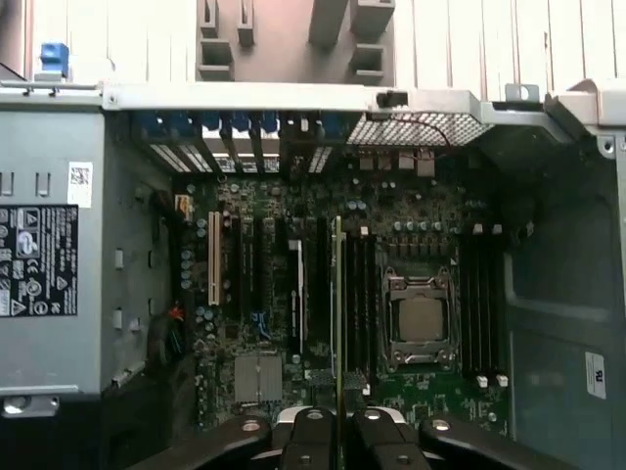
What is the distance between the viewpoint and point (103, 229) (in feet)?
0.74

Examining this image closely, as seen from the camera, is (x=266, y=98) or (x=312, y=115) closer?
(x=266, y=98)

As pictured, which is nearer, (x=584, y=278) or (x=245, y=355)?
(x=584, y=278)

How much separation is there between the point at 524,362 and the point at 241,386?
0.880 ft

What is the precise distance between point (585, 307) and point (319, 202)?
0.781ft

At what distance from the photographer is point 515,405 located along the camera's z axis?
1.241 feet

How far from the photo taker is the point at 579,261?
29.8 centimetres

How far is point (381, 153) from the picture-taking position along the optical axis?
37.4 cm

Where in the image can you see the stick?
(339, 305)

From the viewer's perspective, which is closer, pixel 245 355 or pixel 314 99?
pixel 314 99

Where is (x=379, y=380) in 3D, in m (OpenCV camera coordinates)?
(0.066, 0.136, 0.377)

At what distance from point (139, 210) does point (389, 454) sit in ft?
0.83

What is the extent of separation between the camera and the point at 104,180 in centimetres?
22.8

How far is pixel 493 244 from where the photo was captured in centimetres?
39.4

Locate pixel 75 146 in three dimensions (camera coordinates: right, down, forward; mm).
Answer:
(-138, -55, 224)

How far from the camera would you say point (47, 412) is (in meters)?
0.21

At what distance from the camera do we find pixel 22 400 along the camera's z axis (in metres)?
0.21

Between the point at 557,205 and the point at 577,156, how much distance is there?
5.0 cm

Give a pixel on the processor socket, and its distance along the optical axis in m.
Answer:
(421, 317), 0.377 m
